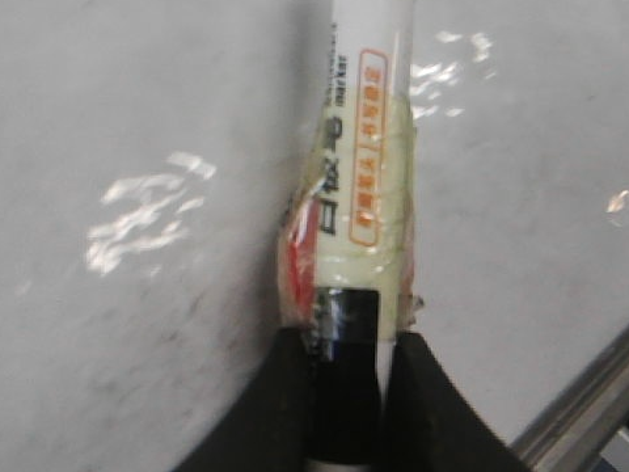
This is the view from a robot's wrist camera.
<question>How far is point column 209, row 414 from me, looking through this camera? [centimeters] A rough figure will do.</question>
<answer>About 13cm</answer>
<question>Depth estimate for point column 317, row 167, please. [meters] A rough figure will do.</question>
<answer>About 0.11m</answer>
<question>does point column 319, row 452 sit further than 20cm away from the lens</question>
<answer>No</answer>
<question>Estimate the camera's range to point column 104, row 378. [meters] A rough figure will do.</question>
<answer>About 0.12m</answer>
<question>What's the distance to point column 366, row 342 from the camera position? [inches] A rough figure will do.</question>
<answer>About 4in</answer>
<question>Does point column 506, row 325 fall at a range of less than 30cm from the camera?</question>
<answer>Yes</answer>
